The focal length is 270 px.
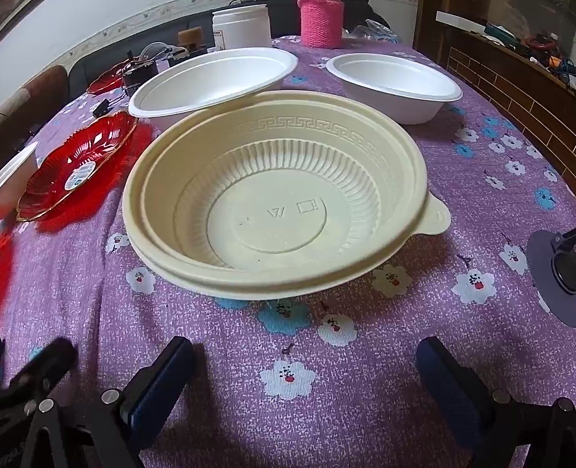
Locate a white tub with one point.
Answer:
(241, 25)

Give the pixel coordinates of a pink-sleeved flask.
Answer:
(321, 12)

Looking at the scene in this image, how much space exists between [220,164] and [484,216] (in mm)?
186

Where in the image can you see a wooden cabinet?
(528,91)

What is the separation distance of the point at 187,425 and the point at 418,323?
0.116 metres

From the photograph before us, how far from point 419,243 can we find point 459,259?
0.027 meters

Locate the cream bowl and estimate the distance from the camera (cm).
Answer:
[274, 204], 16.1 cm

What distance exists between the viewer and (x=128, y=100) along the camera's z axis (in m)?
0.350

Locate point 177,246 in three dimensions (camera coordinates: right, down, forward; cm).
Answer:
(-5.5, 0.5, 12.5)

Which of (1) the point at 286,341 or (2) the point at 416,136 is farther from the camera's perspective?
(2) the point at 416,136

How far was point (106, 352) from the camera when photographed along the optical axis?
10.9 centimetres

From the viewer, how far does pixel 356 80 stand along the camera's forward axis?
192 mm

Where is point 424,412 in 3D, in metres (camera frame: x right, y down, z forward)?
(0.058, 0.075, 0.084)

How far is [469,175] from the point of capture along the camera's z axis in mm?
178

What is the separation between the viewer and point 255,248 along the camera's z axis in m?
0.144

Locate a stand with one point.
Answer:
[567,274]

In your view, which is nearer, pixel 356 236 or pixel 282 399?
pixel 282 399

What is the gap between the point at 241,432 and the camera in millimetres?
87

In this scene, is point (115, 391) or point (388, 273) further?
point (388, 273)

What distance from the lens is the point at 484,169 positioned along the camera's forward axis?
18.6 centimetres

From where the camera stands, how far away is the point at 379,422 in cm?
8.5

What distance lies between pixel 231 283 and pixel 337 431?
0.241ft
